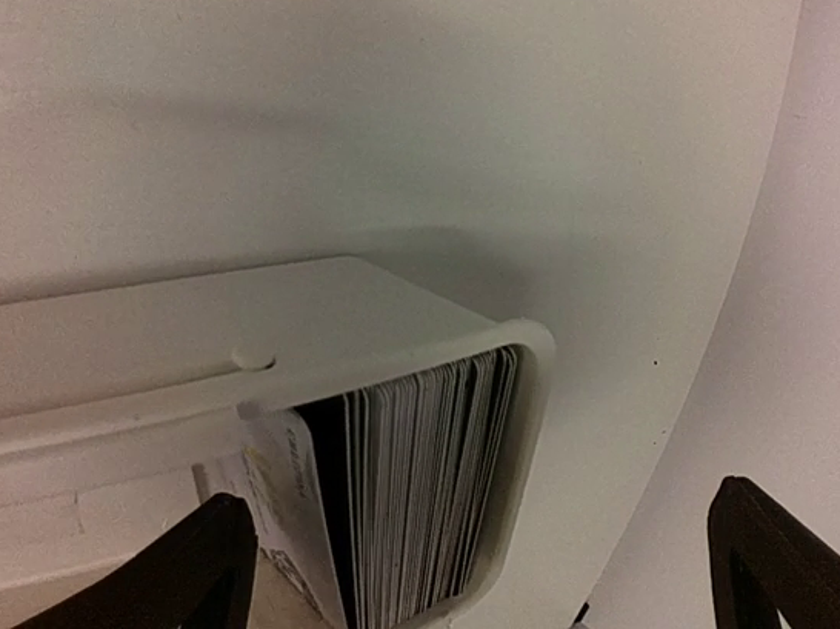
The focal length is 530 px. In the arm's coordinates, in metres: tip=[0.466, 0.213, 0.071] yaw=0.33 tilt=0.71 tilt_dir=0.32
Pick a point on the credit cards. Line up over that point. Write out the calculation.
Credit cards: at (416, 483)
Where the gripper would land: (421, 484)
Offset right in the picture ≈ -0.002 m
Offset up in the picture ≈ 0.002 m
Picture right, in the arm's axes = (cos(yaw), sin(yaw)) = (cos(0.33), sin(0.33)) = (0.946, 0.324)
Picture up, in the arm's axes = (-sin(yaw), cos(yaw)) = (-0.324, 0.946)
Move = offset right × picture right + offset up × picture up = -0.002 × (0.946, 0.324) + 0.002 × (-0.324, 0.946) = (-0.003, 0.001) m
New position = tip + move = (0.466, 0.213) + (-0.003, 0.001) = (0.463, 0.214) m
Distance to move = √((-0.003)² + 0.001²) = 0.003 m
Lined up already (within 0.02 m)? 0.003 < 0.02, so yes
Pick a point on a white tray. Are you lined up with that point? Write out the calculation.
White tray: at (177, 329)
Where the gripper would land: (421, 484)
Offset right in the picture ≈ -0.033 m
Offset up in the picture ≈ 0.039 m
Picture right, in the arm's axes = (cos(yaw), sin(yaw)) = (cos(0.33), sin(0.33)) = (0.946, 0.324)
Picture up, in the arm's axes = (-sin(yaw), cos(yaw)) = (-0.324, 0.946)
Move = offset right × picture right + offset up × picture up = -0.033 × (0.946, 0.324) + 0.039 × (-0.324, 0.946) = (-0.044, 0.026) m
New position = tip + move = (0.466, 0.213) + (-0.044, 0.026) = (0.422, 0.239) m
Distance to move = √((-0.044)² + 0.026²) = 0.051 m
Lined up (within 0.02 m)? 0.051 ≥ 0.02, so no
